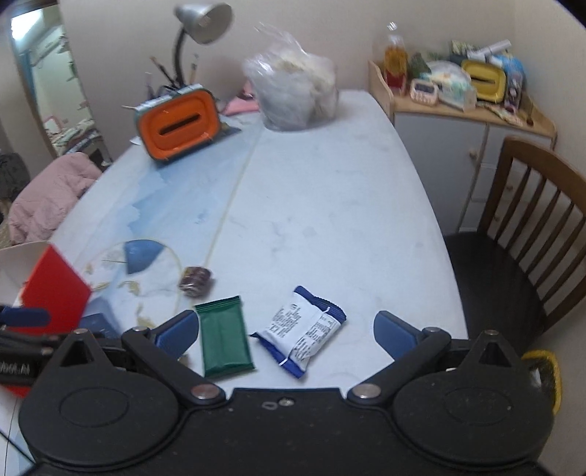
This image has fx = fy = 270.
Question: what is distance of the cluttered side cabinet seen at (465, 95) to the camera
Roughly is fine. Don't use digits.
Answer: Five hundred twenty-nine millimetres.

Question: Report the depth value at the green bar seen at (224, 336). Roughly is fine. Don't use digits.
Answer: Two hundred fifty-eight millimetres.

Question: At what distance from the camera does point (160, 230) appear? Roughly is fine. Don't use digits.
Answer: Four hundred six millimetres.

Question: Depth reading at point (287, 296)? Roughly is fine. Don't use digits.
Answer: Two hundred ninety-four millimetres.

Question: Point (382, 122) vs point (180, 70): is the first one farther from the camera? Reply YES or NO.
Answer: NO.

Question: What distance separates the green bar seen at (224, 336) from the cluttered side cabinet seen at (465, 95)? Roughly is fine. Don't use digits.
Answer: Seven hundred eighty-four millimetres.

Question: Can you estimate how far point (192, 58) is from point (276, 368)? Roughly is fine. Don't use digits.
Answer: One thousand forty-eight millimetres.

